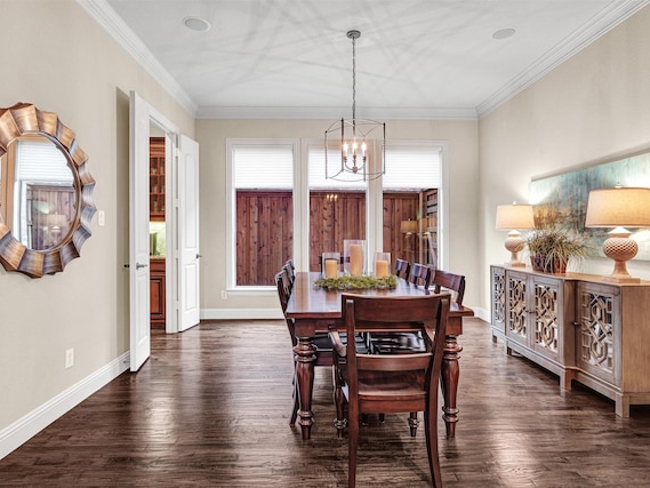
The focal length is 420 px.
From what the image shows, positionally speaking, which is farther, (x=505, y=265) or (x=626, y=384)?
(x=505, y=265)

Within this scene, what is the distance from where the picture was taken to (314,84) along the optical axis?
15.5 ft

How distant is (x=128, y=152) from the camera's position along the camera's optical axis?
360 centimetres

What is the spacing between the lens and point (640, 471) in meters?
2.02

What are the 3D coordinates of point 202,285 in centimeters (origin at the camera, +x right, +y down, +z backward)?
(-166, 56, -565)

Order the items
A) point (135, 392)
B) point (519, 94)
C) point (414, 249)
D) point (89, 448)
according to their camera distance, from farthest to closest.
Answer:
point (414, 249) → point (519, 94) → point (135, 392) → point (89, 448)

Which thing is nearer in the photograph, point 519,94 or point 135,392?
point 135,392

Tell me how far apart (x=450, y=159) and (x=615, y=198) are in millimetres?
3193

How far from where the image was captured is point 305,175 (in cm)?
568

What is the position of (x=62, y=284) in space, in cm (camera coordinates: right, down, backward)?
(-168, 26, -265)

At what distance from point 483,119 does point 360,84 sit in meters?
1.96

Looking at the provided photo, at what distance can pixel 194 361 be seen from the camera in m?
3.76

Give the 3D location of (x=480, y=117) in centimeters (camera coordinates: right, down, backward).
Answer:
(211, -173, -573)

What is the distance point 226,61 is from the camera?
410 cm

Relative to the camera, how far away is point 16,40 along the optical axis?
2229 millimetres

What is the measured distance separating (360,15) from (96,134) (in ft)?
7.25

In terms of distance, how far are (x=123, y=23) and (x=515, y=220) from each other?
389 cm

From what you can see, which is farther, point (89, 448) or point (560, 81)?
point (560, 81)

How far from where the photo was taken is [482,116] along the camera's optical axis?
5.66 meters

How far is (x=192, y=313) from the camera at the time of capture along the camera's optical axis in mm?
5182

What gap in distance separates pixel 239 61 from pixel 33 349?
3.07 meters

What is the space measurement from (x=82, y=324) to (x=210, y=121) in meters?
3.51

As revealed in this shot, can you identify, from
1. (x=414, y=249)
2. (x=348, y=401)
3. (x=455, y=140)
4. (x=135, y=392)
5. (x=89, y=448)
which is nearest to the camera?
(x=348, y=401)
